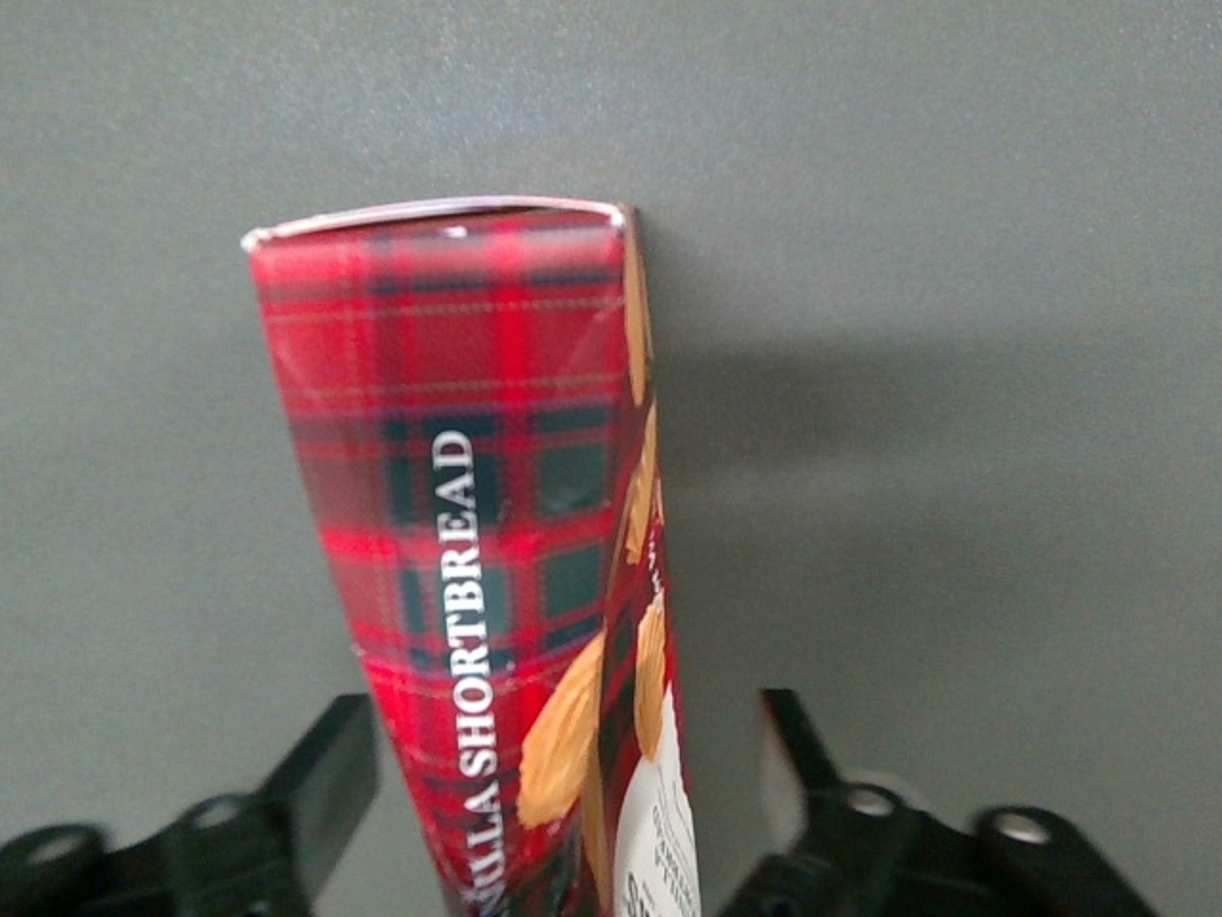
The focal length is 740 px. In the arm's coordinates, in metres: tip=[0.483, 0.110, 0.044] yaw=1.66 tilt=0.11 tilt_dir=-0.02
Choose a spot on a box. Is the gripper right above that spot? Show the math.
Box: pixel (461, 344)
Spot straight below the gripper: (573, 615)
Offset right in the picture: about -0.001 m
Offset up in the picture: about 0.088 m
Picture right, in the arm's axes = (cos(yaw), sin(yaw)) = (cos(1.66), sin(1.66)) = (-0.089, 0.996)
Picture up, in the arm's axes = (-sin(yaw), cos(yaw)) = (-0.996, -0.089)
Move = offset right * picture right + offset up * picture up = -0.001 * (-0.089, 0.996) + 0.088 * (-0.996, -0.089) = (-0.088, -0.009) m
Goal = tip + move = (0.483, 0.110) + (-0.088, -0.009) = (0.395, 0.101) m
Length of the move = sqrt((-0.088)^2 + (-0.009)^2) = 0.088 m
Lined up (within 0.02 m)? 0.088 >= 0.02, so no
